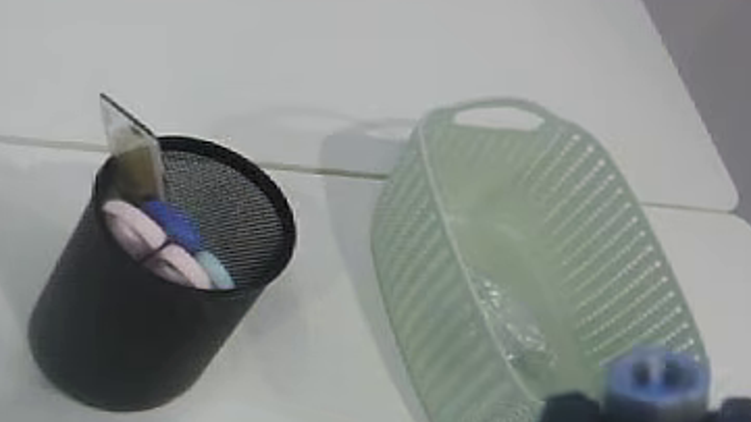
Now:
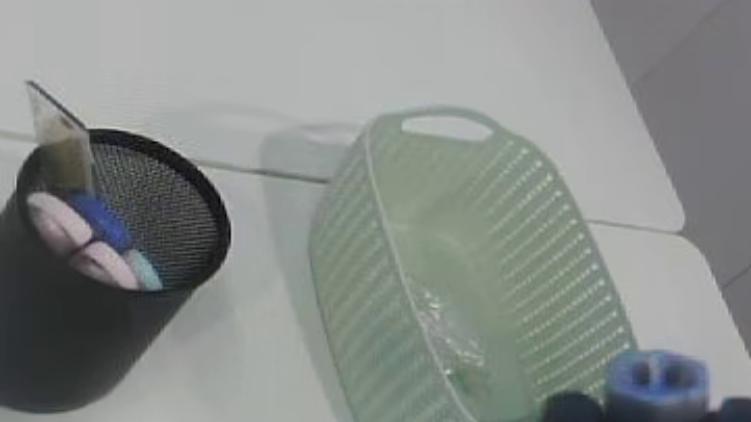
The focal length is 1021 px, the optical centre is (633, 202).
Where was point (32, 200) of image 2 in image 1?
[107, 208]
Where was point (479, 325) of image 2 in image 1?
[539, 311]
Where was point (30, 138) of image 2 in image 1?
[102, 148]
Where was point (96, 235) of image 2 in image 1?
[169, 239]
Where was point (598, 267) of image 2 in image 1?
[653, 248]
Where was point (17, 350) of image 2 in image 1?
[101, 351]
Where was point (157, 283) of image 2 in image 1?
[228, 282]
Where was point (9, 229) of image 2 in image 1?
[87, 236]
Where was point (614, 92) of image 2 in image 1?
[662, 74]
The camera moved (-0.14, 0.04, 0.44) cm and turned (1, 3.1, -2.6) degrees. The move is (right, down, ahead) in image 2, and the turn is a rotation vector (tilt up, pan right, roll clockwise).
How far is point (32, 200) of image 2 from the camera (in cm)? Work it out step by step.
Match in image 1: (107, 208)
Lens distortion: small
With the camera's turn undone = (107, 208) rotated by (-1, -3.1, 2.6) degrees = (35, 200)
Disparity in x = 35 − 32 = 3 px, too small to triangulate
Estimated depth ≈ 38.7 cm
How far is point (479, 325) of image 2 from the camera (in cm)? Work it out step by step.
Match in image 1: (539, 311)
Lens distortion: small
With the camera's turn undone = (539, 311) rotated by (-1, -3.1, 2.6) degrees = (477, 324)
Disparity in x = 477 − 479 = -2 px, too small to triangulate
Estimated depth ≈ 66.8 cm
